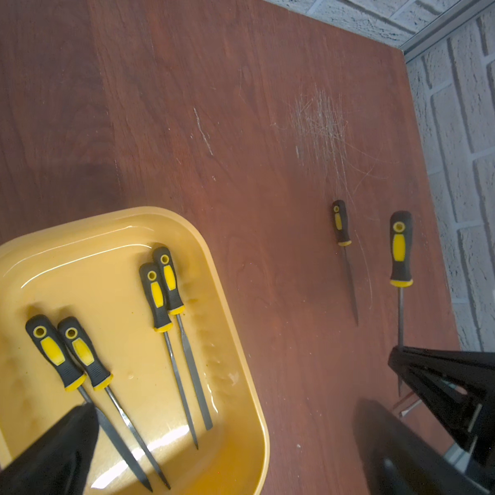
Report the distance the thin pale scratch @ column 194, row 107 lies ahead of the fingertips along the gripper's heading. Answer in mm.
291 mm

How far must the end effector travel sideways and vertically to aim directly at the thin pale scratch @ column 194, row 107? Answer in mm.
left by 39 mm, up by 84 mm

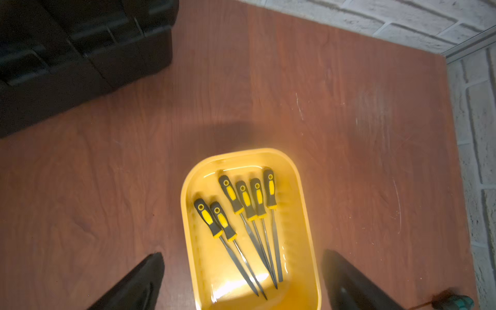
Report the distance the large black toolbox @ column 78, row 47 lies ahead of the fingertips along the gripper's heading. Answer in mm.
123 mm

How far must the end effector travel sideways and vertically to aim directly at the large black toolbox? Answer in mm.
left by 153 mm, up by 102 mm

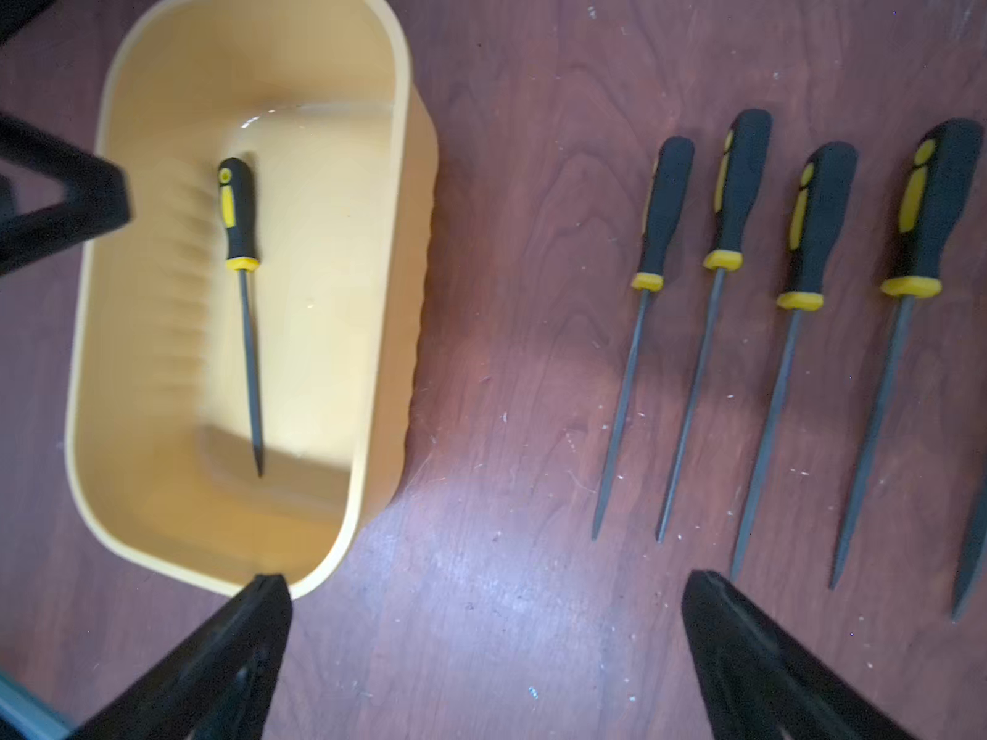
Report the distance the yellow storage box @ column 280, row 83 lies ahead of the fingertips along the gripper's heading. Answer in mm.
205 mm

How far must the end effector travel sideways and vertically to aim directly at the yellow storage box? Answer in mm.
left by 117 mm, up by 114 mm

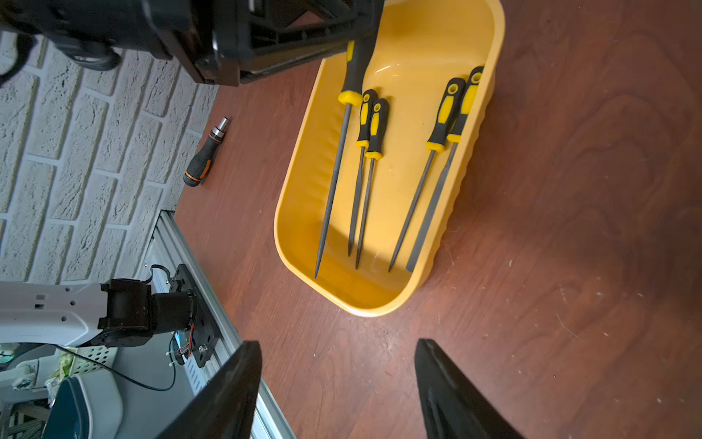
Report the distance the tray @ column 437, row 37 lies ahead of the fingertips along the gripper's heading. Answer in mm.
205 mm

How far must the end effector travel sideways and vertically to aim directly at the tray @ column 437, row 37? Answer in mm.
right by 87 mm, up by 123 mm

